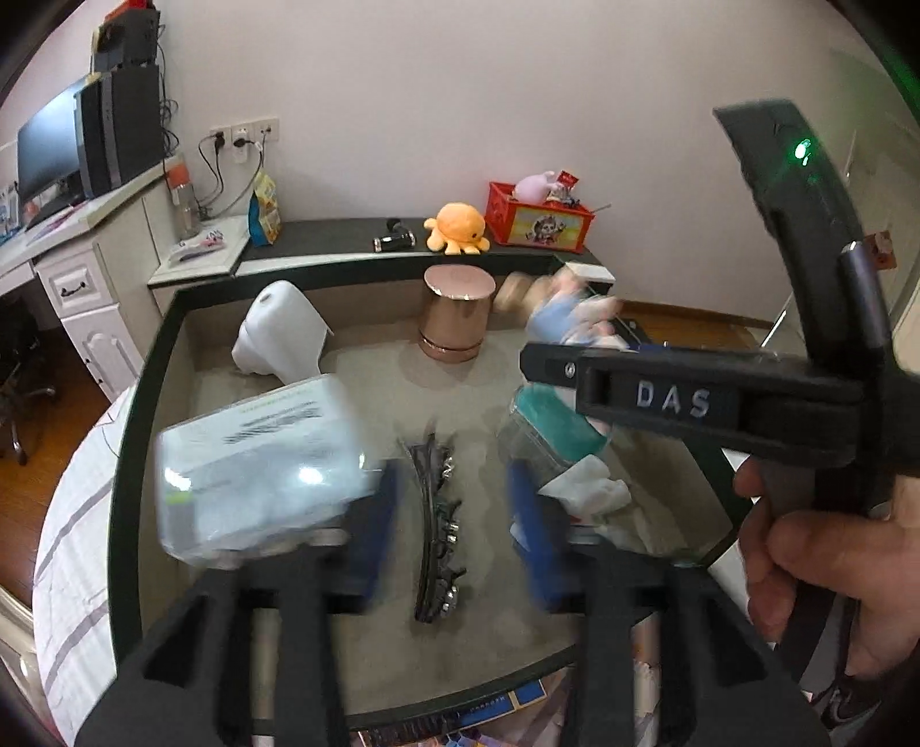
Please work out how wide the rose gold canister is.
approx. 0.039 m
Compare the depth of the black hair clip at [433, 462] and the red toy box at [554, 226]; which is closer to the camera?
the black hair clip
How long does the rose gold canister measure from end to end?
approx. 0.065 m
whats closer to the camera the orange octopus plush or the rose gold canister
the rose gold canister
